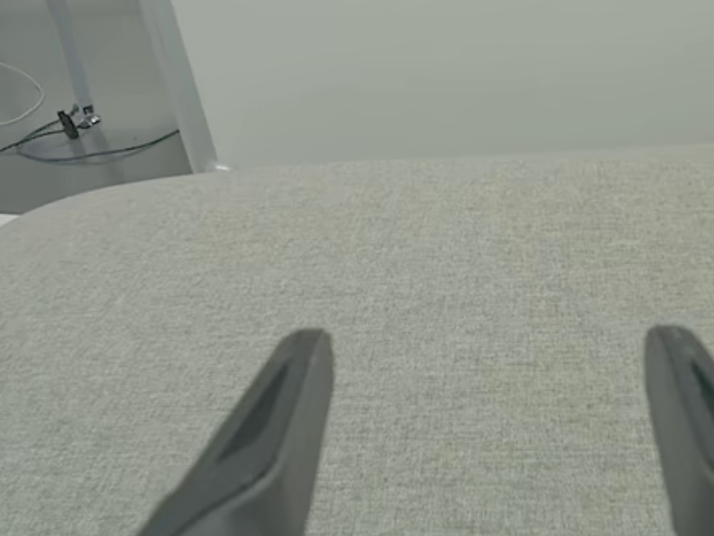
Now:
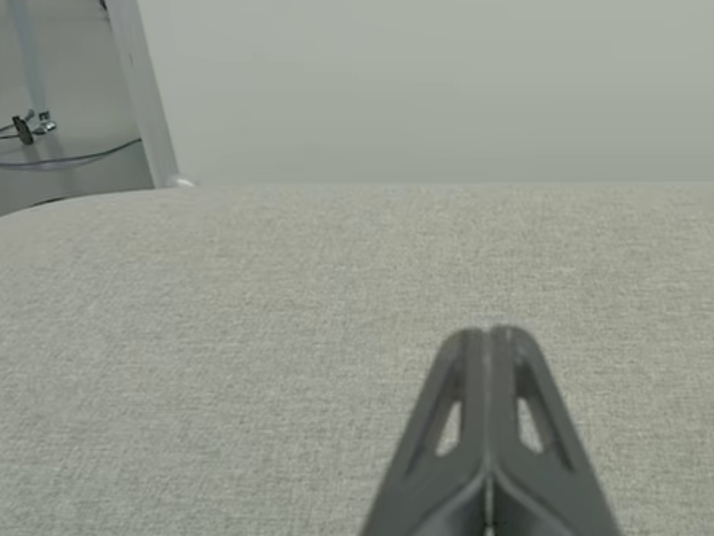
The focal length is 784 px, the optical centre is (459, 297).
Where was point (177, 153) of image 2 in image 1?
[214, 139]
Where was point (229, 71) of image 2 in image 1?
[261, 50]
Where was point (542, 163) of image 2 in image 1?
[593, 131]
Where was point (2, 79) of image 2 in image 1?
[46, 75]
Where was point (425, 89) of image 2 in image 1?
[466, 58]
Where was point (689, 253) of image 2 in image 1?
out of view
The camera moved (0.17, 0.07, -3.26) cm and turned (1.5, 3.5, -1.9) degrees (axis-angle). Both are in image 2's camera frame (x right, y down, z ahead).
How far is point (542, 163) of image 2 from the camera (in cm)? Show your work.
Same point in image 1: (593, 131)
Lens distortion: small
Without the rotation = (593, 131) rotated by (-1.5, -3.5, 1.9) degrees = (549, 157)
Disparity in x = 549 - 542 = 7 px, too small to triangulate
Estimated depth ≈ 72.4 cm
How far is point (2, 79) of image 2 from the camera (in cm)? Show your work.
Same point in image 1: (46, 75)
Lens distortion: small
Without the rotation = (46, 75) rotated by (-1.5, -3.5, 1.9) degrees = (-6, 75)
Disparity in x = -6 - 2 = -8 px, too small to triangulate
Estimated depth ≈ 184.0 cm
